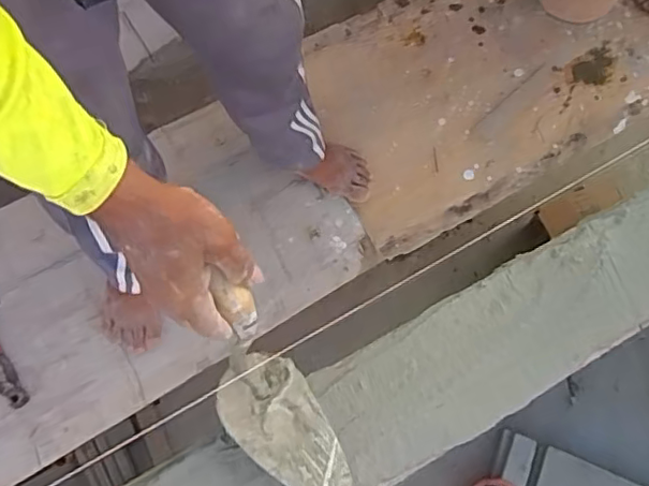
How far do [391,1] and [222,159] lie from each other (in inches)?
19.98

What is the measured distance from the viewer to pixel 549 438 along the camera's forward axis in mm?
2639

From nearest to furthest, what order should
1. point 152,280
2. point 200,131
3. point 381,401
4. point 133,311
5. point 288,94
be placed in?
1. point 152,280
2. point 381,401
3. point 288,94
4. point 133,311
5. point 200,131

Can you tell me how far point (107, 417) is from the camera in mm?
1015

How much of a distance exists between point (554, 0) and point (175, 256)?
1.095 m

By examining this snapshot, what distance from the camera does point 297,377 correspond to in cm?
53.1

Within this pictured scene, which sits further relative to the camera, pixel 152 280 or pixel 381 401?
pixel 381 401

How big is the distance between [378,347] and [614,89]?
34.68 inches

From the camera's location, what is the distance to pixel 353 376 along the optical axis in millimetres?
535

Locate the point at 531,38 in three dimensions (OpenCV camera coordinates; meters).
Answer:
(0.423, -0.418, 1.164)

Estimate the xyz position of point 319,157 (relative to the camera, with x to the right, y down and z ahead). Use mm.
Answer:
(-6, -152, 1050)

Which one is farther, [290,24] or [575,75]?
[575,75]

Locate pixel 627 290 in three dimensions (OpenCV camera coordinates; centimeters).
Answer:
(26.8, 4.1, 52.2)

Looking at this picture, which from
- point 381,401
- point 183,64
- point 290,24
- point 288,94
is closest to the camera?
point 381,401

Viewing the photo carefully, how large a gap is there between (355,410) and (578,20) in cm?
101.3

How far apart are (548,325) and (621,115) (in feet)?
2.500

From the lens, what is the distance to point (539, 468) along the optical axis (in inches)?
101.35

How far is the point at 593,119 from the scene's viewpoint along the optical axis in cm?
110.8

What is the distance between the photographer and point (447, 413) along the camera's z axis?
20.43 inches

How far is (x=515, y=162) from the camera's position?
3.585ft

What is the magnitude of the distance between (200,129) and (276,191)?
0.641ft

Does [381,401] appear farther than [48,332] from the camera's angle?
No

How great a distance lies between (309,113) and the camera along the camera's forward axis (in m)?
1.053
